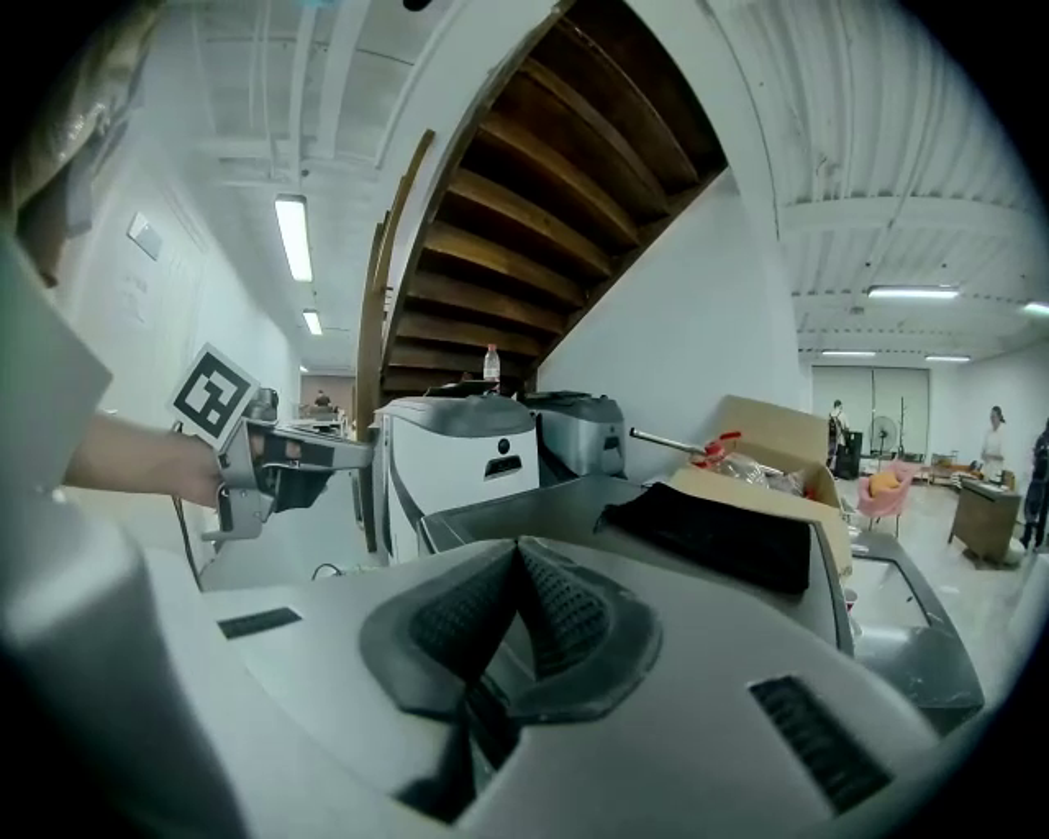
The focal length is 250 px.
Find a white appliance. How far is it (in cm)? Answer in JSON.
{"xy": [449, 453], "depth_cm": 69.4}
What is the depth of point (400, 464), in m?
0.752
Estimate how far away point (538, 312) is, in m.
1.661
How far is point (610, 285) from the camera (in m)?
1.520
